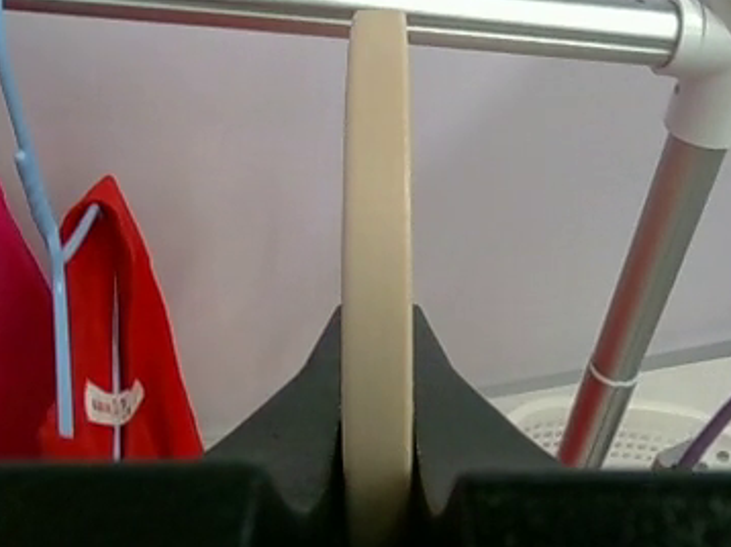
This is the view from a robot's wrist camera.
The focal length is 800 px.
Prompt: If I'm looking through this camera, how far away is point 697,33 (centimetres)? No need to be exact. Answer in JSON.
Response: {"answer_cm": 23}

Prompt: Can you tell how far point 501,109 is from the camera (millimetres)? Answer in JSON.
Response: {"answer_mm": 627}

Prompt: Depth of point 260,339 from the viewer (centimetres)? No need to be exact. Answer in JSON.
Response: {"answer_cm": 72}

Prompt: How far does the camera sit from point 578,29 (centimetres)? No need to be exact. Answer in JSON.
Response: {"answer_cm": 23}

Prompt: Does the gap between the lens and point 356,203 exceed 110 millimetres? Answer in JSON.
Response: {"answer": false}

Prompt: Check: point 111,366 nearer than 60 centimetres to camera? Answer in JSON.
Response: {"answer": true}

